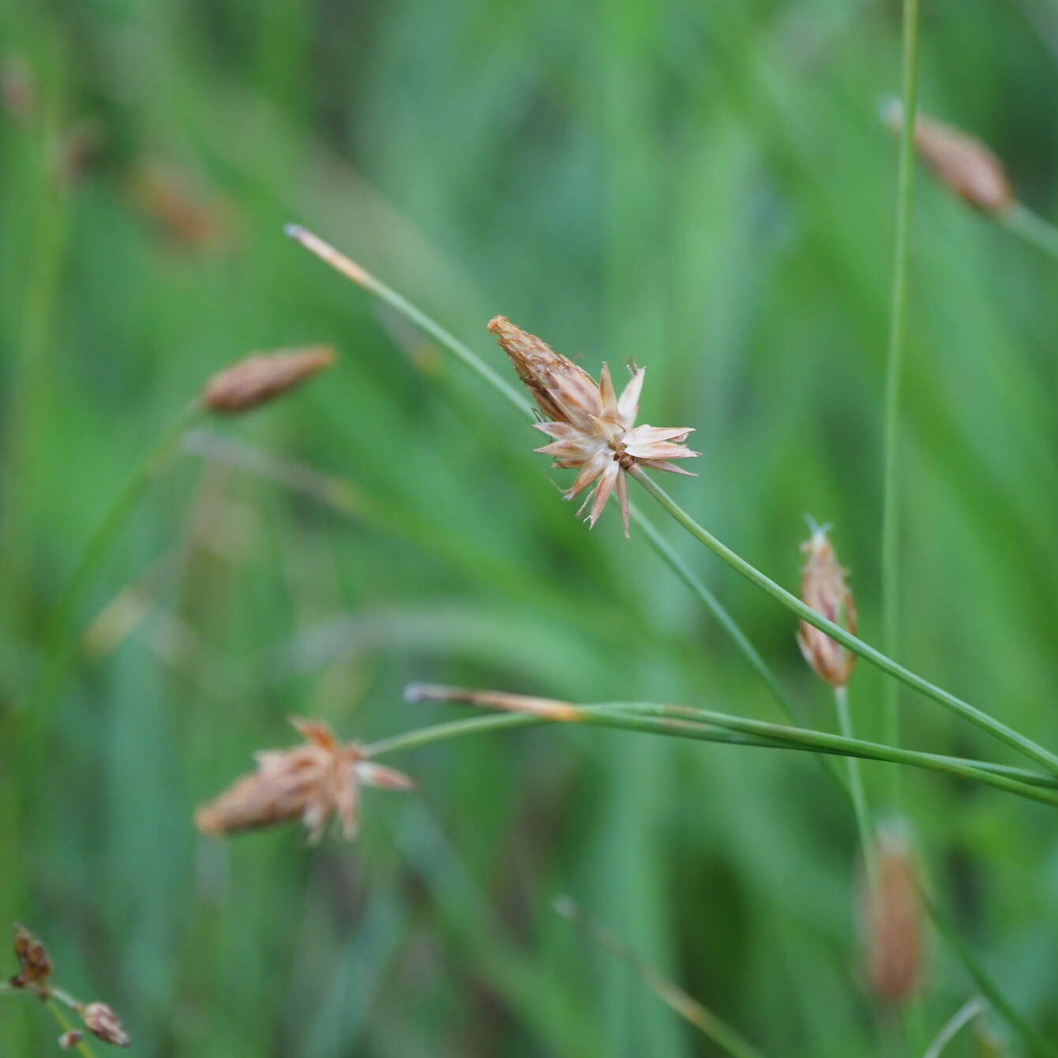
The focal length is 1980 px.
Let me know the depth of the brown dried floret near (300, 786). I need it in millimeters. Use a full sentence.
From the viewpoint of this photo, the brown dried floret near (300, 786) is 127 mm away.
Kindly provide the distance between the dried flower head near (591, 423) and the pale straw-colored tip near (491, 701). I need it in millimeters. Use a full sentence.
The estimated distance from the pale straw-colored tip near (491, 701) to the dried flower head near (591, 423) is 22 mm.
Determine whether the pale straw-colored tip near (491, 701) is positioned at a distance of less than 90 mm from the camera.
No
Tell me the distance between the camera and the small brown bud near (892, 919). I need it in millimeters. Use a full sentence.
The distance between the camera and the small brown bud near (892, 919) comes out to 117 mm.
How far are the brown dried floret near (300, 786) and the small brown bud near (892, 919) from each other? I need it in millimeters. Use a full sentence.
The distance from the brown dried floret near (300, 786) to the small brown bud near (892, 919) is 38 mm.
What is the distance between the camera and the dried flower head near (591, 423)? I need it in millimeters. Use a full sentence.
The distance between the camera and the dried flower head near (591, 423) comes out to 111 mm.
